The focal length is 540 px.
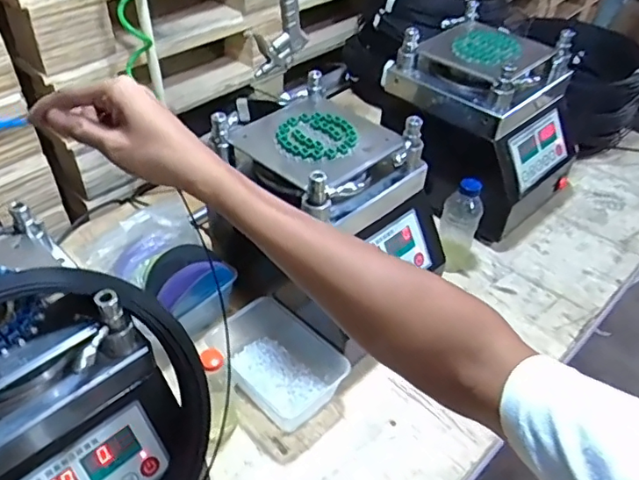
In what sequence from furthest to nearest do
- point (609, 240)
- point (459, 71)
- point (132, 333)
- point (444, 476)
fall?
point (609, 240), point (459, 71), point (444, 476), point (132, 333)

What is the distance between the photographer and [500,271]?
0.951 meters

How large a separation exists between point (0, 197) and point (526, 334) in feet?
3.073

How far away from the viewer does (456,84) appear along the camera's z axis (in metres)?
0.921

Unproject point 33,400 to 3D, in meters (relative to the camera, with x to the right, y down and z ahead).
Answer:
(-0.248, 0.139, 0.449)

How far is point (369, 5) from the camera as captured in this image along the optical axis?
4.339 ft

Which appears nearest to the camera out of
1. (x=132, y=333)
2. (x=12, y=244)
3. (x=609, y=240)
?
(x=132, y=333)

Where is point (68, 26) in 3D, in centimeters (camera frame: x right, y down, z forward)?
(-42.8, -36.2, 91.4)

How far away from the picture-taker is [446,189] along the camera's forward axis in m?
1.108

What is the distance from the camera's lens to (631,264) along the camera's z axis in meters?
0.990

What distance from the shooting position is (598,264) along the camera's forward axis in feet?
3.269

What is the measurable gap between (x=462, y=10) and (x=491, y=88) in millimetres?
282

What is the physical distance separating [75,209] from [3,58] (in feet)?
1.168

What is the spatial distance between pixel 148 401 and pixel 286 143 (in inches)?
14.13

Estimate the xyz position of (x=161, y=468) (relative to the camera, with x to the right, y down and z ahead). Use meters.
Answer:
(-0.159, 0.231, 0.529)

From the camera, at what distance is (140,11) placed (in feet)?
3.089

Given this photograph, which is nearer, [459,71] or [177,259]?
[177,259]

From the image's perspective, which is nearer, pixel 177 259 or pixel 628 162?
pixel 177 259

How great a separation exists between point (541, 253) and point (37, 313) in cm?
83.8

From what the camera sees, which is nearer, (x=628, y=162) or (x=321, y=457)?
(x=321, y=457)

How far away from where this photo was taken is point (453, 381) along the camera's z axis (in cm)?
38.4

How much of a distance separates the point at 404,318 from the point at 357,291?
3.8cm

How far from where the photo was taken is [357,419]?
2.382 ft
